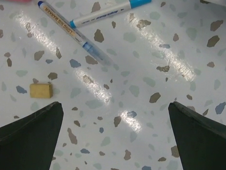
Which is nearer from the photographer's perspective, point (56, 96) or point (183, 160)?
point (183, 160)

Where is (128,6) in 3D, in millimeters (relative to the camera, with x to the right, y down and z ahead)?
(22, -114, 272)

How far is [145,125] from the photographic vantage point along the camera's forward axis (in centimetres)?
30.8

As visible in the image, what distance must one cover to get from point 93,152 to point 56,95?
116 mm

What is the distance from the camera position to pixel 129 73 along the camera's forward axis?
0.29 metres

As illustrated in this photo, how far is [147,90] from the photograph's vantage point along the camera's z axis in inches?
11.70

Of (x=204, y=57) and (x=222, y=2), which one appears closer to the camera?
(x=222, y=2)

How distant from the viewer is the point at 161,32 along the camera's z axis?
0.28m

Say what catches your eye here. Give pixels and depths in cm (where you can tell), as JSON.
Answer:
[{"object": "tan eraser", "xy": [40, 90], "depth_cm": 30.2}, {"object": "speckled table", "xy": [151, 123], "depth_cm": 30.7}, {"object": "clear pen", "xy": [74, 32]}, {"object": "white pen", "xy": [110, 9], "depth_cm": 27.4}]

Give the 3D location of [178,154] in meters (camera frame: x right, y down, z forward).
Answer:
(0.108, 0.115, 0.313)

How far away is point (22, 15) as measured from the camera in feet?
0.96

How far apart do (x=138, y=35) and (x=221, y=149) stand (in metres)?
0.23

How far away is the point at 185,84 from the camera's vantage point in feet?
0.95

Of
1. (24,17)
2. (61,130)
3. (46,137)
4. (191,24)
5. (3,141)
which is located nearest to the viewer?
(3,141)

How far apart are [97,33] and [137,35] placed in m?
0.06

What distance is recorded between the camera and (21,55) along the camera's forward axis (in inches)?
12.05

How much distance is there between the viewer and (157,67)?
289mm

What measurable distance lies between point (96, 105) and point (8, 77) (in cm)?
15.3
